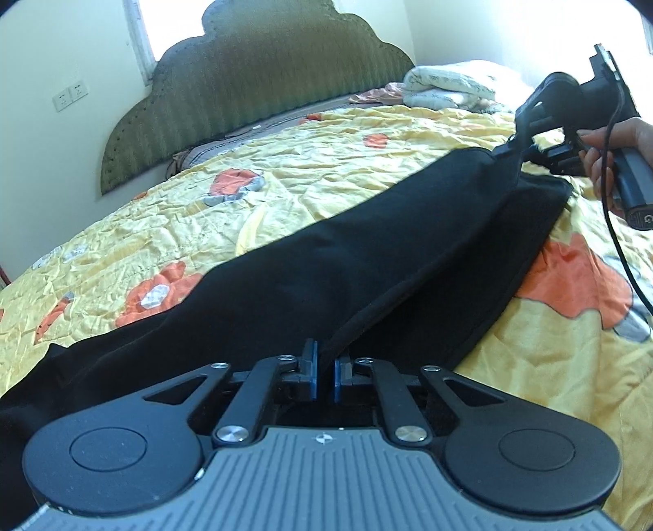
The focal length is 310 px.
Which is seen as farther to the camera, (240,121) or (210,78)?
(240,121)

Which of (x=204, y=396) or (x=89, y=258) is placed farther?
(x=89, y=258)

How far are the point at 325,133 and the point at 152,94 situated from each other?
3.480 ft

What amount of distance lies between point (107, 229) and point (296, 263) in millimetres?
527

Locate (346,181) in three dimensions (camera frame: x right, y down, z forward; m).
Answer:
(0.030, -0.117, 0.370)

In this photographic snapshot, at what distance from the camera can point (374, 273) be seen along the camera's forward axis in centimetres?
19.5

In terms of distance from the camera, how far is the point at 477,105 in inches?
29.81

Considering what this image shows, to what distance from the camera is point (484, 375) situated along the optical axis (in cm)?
13.2

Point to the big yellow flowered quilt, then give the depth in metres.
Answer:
[286, 180], 0.427 metres

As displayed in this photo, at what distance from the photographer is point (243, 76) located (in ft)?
4.156

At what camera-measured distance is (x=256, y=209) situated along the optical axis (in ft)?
1.196

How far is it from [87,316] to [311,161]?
39.7cm

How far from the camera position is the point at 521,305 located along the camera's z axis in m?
0.159

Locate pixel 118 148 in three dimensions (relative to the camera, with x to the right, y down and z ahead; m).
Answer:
(-0.950, -0.585, 1.098)

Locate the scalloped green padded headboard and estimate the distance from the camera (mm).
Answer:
(253, 82), 1308 mm

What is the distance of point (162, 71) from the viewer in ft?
3.441

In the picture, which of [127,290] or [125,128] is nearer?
[127,290]

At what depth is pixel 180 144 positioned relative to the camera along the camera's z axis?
1257 millimetres

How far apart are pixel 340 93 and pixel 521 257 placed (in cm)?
176.6

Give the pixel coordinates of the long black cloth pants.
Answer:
(327, 262)
